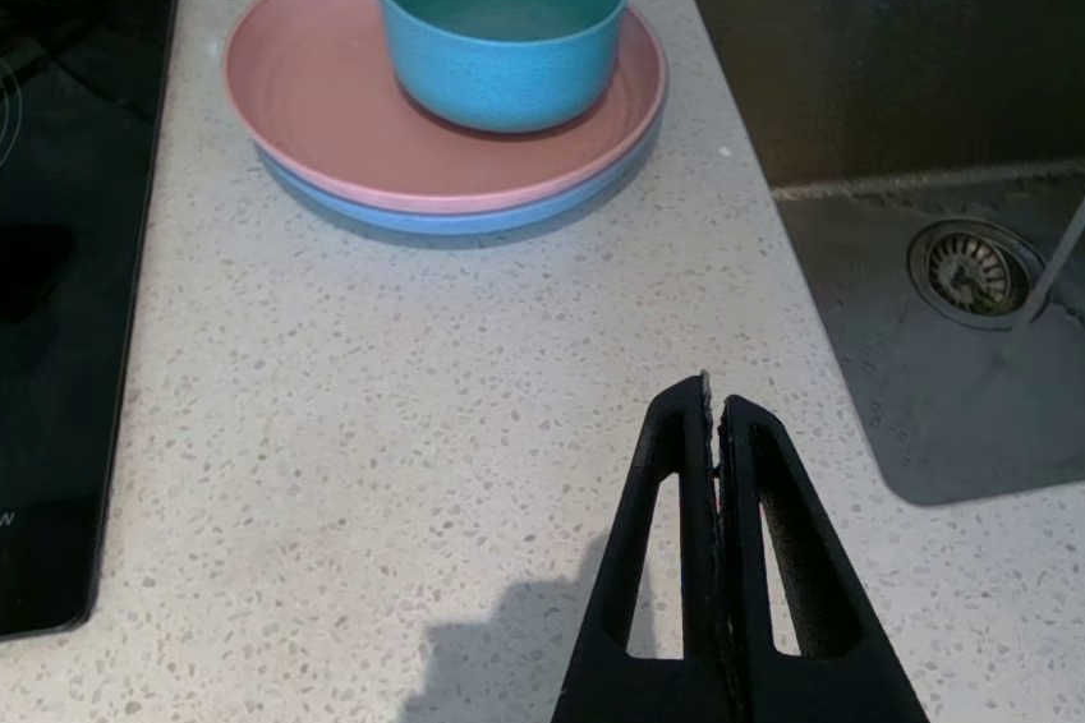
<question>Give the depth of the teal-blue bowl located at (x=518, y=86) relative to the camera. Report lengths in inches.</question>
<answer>approximately 13.3in</answer>
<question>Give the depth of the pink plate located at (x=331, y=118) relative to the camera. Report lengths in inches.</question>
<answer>approximately 14.1in</answer>
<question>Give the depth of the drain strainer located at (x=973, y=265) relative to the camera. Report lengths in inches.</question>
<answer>approximately 25.9in</answer>
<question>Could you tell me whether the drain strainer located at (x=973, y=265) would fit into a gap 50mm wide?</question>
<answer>nope</answer>
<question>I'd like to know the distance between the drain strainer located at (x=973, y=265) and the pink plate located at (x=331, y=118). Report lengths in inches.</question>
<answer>approximately 19.6in</answer>
